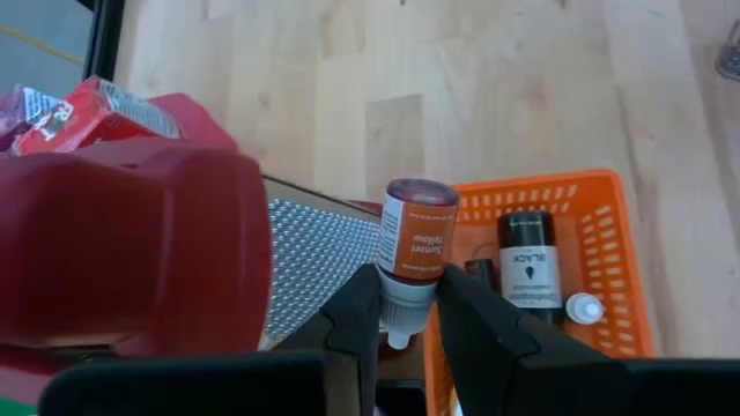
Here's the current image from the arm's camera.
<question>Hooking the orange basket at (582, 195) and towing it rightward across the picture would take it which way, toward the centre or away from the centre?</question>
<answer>away from the centre</answer>
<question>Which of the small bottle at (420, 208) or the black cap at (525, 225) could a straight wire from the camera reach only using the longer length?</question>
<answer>the black cap</answer>
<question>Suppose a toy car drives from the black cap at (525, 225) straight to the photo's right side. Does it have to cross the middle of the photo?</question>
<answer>no</answer>
